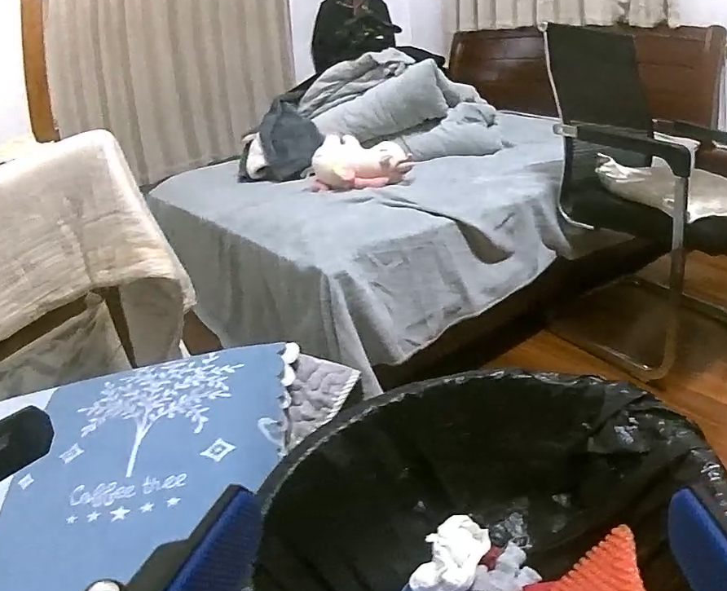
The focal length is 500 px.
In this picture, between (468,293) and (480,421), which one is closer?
(480,421)

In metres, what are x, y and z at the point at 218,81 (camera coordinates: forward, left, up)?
(2.694, 0.905, 1.266)

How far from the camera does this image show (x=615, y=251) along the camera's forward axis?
61.41 inches

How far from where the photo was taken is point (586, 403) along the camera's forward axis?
372 mm

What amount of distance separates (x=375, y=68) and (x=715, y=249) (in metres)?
1.337

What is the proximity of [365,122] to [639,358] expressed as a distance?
1211 mm

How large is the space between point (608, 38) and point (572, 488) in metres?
1.402

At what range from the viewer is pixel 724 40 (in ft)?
5.467

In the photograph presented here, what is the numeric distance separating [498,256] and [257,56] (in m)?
2.310

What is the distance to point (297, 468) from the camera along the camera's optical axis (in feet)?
1.213

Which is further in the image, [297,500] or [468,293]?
[468,293]

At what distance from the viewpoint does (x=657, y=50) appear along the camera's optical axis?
1.930 meters

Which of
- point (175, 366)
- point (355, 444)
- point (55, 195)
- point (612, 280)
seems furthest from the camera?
point (612, 280)

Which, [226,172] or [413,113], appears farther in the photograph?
[226,172]

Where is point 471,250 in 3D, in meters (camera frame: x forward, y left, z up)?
(1.177, -0.256, 0.109)

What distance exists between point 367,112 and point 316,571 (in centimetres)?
164.2

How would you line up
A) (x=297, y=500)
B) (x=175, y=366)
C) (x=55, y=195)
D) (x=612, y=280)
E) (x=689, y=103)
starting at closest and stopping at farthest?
1. (x=297, y=500)
2. (x=175, y=366)
3. (x=55, y=195)
4. (x=612, y=280)
5. (x=689, y=103)

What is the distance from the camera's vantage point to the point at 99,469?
42.6 cm

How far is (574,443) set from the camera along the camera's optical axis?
374 millimetres

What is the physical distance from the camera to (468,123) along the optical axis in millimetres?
1771

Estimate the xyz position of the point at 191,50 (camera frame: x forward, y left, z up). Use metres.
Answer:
(2.531, 1.052, 1.416)

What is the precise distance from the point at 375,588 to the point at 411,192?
102.5 cm

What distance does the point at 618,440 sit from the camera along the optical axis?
1.097ft
